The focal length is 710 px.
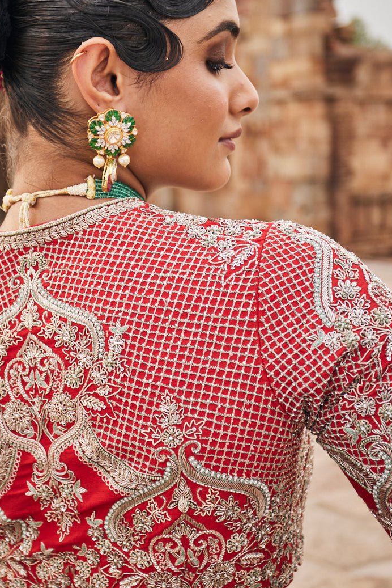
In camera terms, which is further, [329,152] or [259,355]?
[329,152]

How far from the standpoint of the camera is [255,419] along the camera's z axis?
2.78 ft

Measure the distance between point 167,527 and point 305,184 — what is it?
9.71m

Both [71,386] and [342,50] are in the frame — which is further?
[342,50]

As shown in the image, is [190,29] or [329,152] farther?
[329,152]

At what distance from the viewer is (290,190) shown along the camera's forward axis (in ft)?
34.0

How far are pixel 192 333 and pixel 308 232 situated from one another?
0.60 ft

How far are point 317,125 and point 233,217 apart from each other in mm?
2223

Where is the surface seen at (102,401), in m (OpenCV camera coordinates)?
(-0.12, 0.13, 0.88)

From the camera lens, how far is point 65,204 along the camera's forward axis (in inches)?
38.5

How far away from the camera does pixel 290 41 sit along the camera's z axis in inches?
404

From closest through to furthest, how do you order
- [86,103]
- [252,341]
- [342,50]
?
[252,341] → [86,103] → [342,50]

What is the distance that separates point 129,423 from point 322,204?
9.81 meters

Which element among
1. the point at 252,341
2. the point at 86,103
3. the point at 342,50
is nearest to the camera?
the point at 252,341

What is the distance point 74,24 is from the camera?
95 cm

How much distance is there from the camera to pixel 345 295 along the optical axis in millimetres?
805

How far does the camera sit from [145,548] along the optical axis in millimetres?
913

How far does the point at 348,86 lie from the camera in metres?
10.3

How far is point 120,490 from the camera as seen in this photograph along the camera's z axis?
2.94ft

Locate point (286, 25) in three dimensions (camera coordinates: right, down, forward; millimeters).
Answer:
(1336, -3934, 10310)

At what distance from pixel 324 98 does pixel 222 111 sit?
380 inches

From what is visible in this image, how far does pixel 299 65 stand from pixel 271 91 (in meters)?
0.59

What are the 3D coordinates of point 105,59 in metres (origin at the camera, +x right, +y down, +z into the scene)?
(-0.12, -0.32, 0.96)
